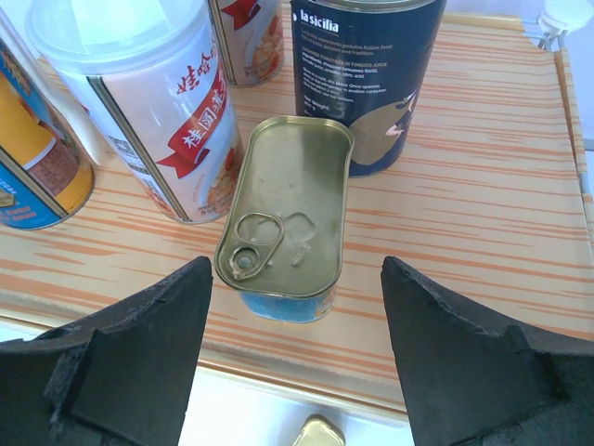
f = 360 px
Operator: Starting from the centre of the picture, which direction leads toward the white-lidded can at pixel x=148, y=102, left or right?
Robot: left
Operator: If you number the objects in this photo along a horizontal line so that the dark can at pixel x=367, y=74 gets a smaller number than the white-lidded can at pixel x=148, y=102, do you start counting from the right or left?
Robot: right
